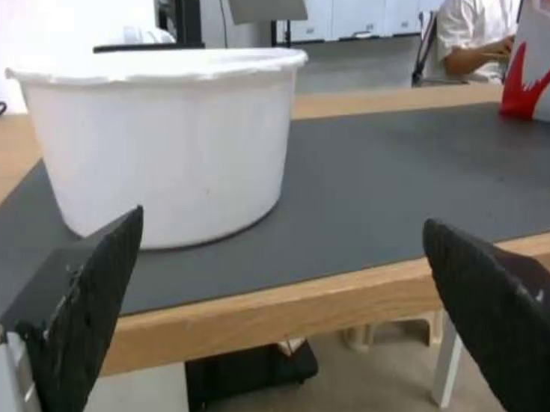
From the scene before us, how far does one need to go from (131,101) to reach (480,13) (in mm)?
2214

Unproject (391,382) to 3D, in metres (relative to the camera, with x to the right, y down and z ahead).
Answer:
(0.402, 0.460, 1.261)

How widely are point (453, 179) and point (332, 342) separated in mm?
1121

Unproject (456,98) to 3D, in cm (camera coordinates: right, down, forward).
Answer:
(37.8, -16.9, 79.4)

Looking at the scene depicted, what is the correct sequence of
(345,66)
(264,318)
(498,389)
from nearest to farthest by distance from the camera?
(498,389)
(264,318)
(345,66)

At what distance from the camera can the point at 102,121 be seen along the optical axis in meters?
0.22

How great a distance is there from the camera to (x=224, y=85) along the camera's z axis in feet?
0.77

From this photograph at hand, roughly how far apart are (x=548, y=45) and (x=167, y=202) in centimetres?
54.9

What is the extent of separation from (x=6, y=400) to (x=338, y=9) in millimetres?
3107

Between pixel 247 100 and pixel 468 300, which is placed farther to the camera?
pixel 247 100

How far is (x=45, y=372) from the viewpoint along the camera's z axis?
73 millimetres

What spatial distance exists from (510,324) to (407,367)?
4.463ft

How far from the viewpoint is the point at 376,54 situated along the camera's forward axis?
3188mm

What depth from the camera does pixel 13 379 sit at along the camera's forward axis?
65 millimetres

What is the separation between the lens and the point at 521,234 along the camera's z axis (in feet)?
0.94

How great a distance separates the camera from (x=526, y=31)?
55.8 centimetres

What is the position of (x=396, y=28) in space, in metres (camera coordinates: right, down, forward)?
(0.985, -1.081, 3.073)

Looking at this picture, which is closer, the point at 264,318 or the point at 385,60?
the point at 264,318

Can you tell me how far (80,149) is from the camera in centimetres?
22.9

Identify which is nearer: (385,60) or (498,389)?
(498,389)

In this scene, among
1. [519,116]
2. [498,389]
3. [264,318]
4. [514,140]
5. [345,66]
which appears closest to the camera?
[498,389]

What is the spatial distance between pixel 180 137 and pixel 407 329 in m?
1.44

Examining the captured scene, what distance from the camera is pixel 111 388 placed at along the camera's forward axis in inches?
38.44
